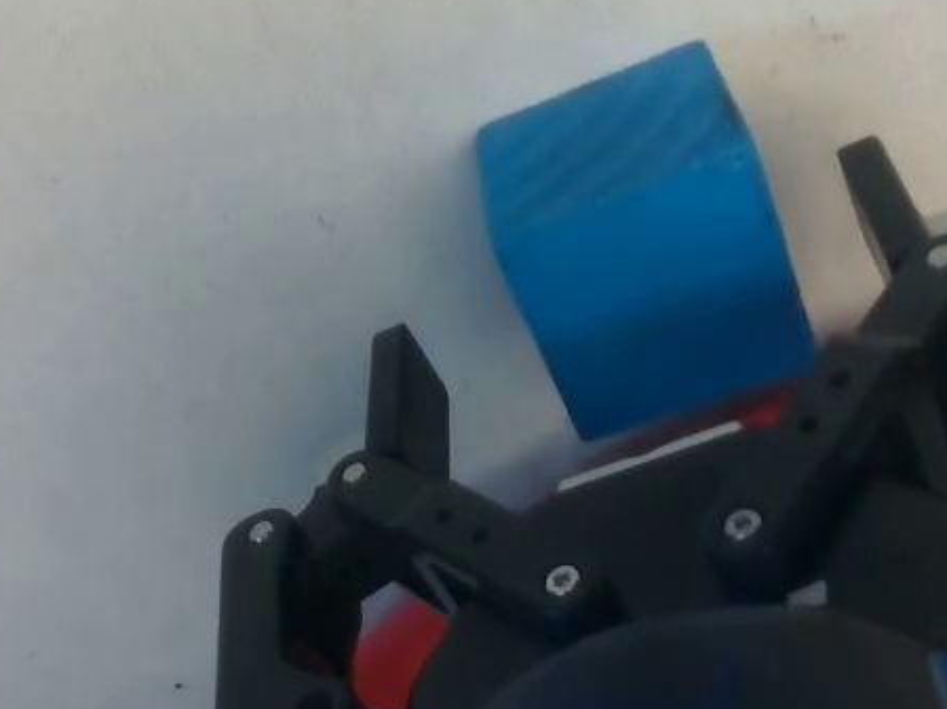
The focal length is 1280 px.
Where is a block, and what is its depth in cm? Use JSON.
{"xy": [648, 231], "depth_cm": 22.5}
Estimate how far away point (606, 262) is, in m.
0.23
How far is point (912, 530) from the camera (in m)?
0.14
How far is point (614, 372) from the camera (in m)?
0.24
